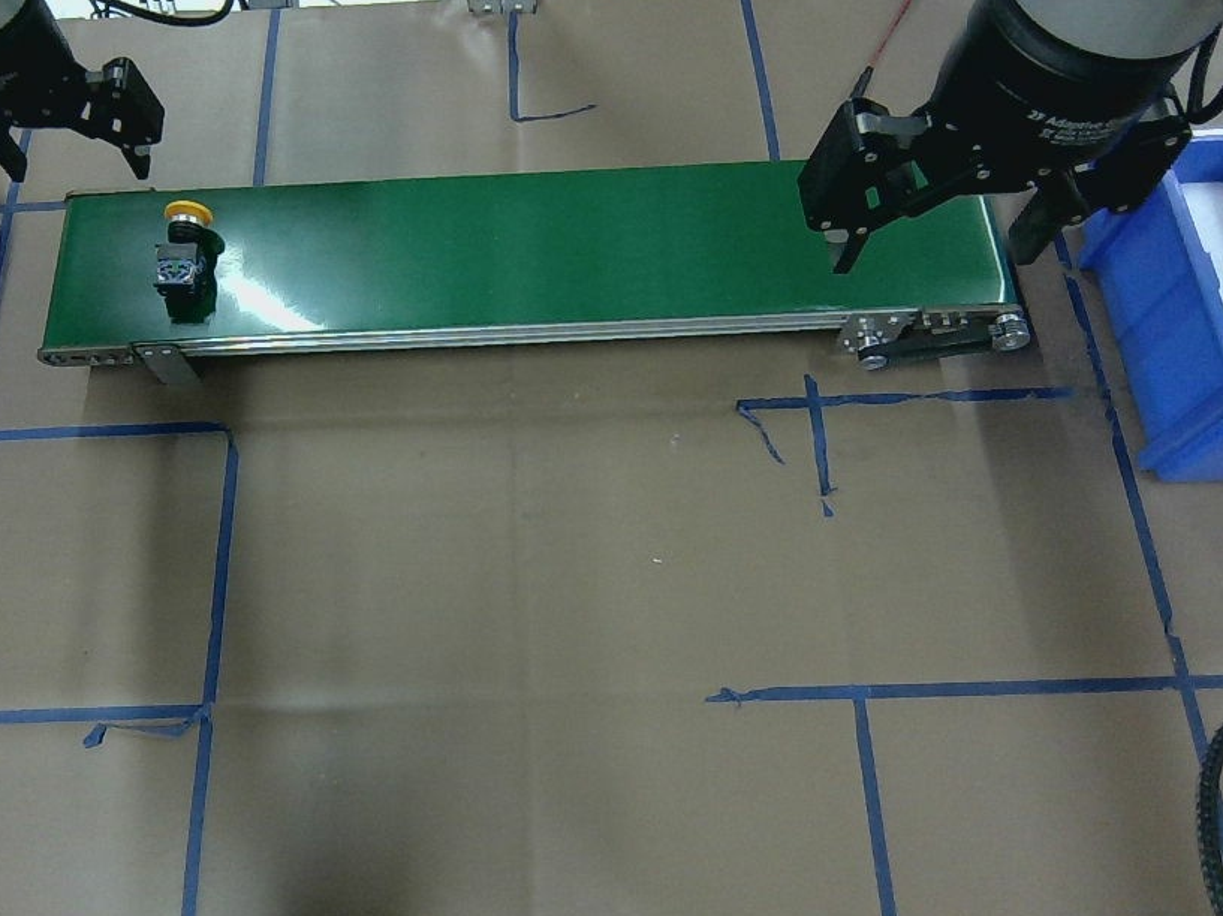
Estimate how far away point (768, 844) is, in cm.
73.8
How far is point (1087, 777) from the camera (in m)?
0.744
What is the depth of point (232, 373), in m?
0.914
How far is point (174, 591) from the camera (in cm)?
83.8
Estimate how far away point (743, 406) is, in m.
0.875
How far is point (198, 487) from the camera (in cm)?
87.1
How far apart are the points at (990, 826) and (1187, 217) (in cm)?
47.4
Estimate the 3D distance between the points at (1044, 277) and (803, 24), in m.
0.347
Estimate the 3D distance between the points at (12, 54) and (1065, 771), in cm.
84.1
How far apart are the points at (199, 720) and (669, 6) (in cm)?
80.7
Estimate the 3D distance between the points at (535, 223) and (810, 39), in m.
0.384
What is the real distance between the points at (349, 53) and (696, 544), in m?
0.608
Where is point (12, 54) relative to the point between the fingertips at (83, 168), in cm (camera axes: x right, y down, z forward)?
1.9, -2.9, -15.2
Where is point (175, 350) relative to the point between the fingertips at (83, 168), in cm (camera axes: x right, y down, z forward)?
3.5, 12.6, 10.8
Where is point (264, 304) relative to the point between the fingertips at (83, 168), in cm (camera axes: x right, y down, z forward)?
11.1, 8.8, 9.9
